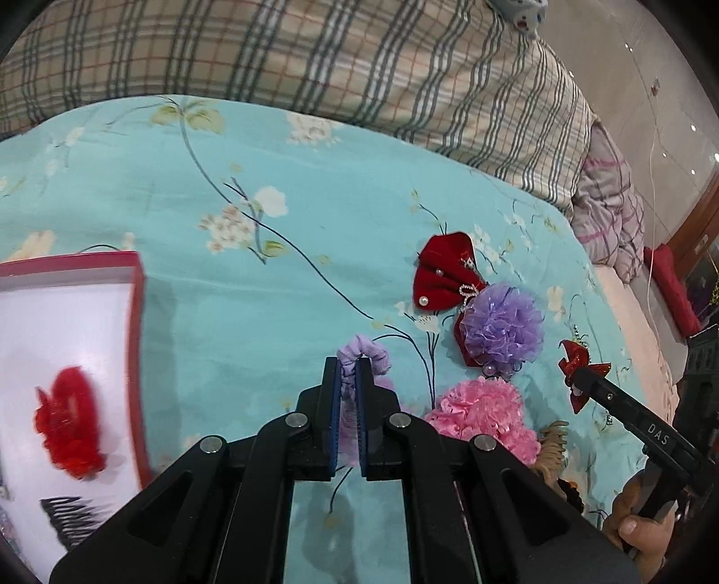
Query: Depth to the red-rimmed white tray at (135, 333), please.
Result: about 13.3 cm
Query: Ranking the red velvet bow at (443, 272) and the lilac ruffled scrunchie at (369, 351) by distance from the camera, which comes out farther?
Result: the red velvet bow
Query: Could you estimate how far the point at (422, 150) is from the camera?
Result: about 33.9 cm
Query: Let me know whether the pink pompom at (488, 413) is farther from the camera than 6 cm.
Result: yes
Query: Can you tell me whether the point at (274, 250) or the point at (161, 266) is closer to the camera?
Result: the point at (161, 266)
Query: Estimate the real-world distance between the pink pompom at (488, 413) and the red-rimmed white tray at (135, 333).
Result: about 22.5 cm
